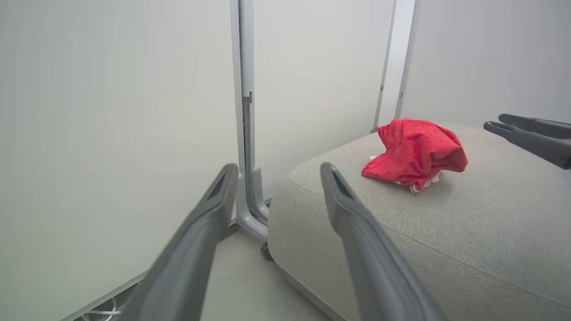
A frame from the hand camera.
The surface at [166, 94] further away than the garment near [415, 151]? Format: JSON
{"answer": true}
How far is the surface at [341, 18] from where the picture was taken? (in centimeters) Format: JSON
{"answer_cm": 91.0}
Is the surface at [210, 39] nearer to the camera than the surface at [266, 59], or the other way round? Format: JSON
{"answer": "surface at [210, 39]"}
